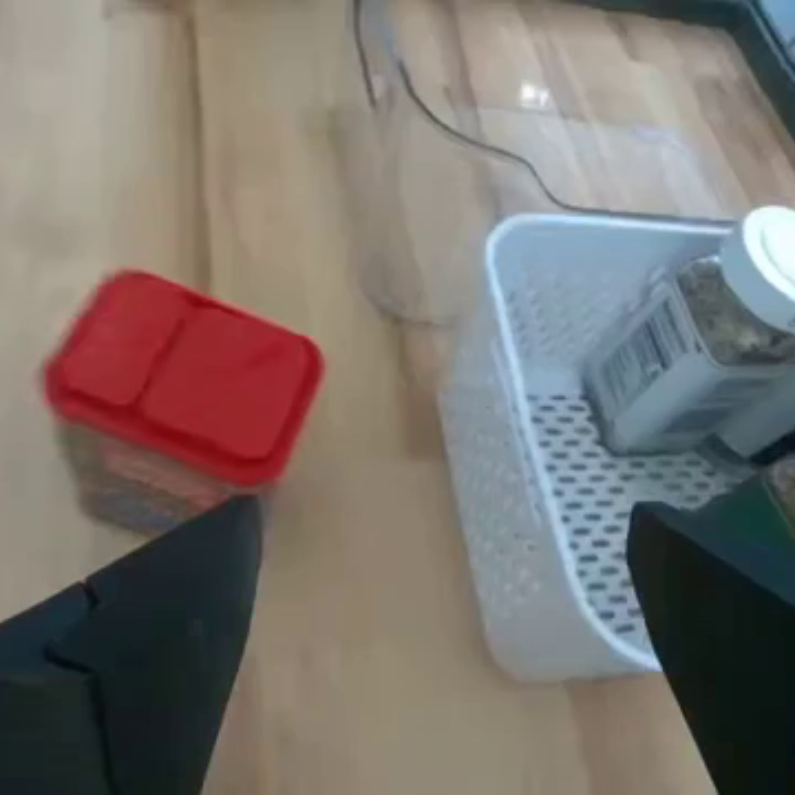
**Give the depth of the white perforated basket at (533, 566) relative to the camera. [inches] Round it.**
8 inches.

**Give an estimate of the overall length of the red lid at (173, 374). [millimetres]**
63 millimetres.

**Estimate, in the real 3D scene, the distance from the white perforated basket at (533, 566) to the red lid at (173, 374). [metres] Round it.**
0.11 metres.

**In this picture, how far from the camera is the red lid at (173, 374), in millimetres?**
184 millimetres.

